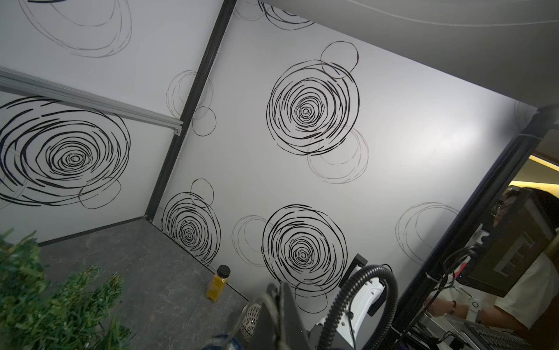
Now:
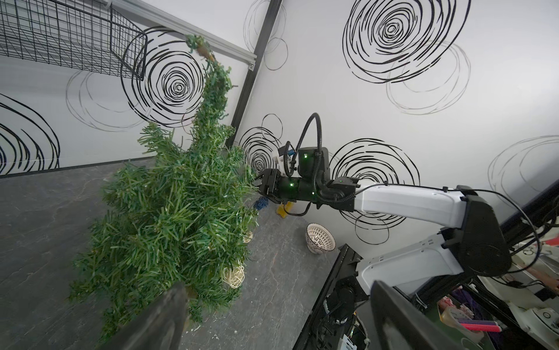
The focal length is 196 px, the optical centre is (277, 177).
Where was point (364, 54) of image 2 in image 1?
[286, 129]
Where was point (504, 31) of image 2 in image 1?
[384, 123]
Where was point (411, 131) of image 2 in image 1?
[332, 198]
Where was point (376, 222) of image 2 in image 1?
[314, 288]
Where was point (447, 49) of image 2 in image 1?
[349, 132]
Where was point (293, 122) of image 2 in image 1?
[224, 188]
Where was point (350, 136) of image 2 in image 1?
[280, 202]
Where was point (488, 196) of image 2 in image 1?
[399, 256]
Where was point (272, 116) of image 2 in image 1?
[202, 181]
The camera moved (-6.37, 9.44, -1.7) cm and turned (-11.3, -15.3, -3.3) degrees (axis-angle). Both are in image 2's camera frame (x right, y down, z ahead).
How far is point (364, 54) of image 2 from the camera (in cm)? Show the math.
In image 1: (286, 129)
Lens distortion: small, but non-square pixels can throw off triangulation
Depth by eye ≈ 65.5 cm
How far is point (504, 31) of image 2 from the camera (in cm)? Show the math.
In image 1: (384, 123)
Lens distortion: small, but non-square pixels can throw off triangulation
Depth by eye ≈ 48.7 cm
